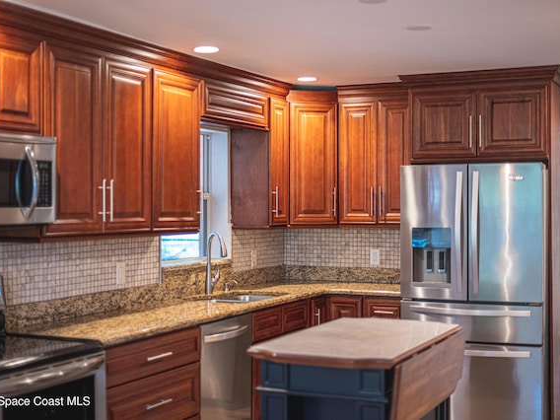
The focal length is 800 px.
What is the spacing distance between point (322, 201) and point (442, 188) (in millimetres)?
1000

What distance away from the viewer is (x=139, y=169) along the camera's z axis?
14.2 ft

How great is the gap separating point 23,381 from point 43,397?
190 millimetres

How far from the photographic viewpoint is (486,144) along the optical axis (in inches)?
209

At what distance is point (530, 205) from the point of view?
5055 mm

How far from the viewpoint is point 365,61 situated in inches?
196

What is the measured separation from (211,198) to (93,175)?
1877mm

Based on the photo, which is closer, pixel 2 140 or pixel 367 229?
pixel 2 140

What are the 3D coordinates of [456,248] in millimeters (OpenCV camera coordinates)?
(1150, 253, 5184)

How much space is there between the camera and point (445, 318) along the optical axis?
5.21m

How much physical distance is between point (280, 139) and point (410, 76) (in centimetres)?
103

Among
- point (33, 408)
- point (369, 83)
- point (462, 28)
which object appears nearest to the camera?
point (33, 408)

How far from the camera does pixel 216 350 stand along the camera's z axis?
14.7 feet

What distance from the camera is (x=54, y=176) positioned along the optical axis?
364 cm

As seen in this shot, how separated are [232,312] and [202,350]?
1.09 ft

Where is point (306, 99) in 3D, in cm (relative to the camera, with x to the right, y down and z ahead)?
(19, -82, 591)

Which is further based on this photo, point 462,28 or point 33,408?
point 462,28

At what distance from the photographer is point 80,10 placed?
3.69 meters

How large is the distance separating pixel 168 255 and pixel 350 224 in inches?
56.4

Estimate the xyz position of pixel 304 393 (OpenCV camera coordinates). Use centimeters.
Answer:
(9, 70, 302)

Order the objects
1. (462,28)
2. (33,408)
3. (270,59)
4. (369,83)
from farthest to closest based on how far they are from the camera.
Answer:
(369,83)
(270,59)
(462,28)
(33,408)

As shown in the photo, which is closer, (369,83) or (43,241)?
(43,241)

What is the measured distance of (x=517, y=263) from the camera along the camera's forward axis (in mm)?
5082
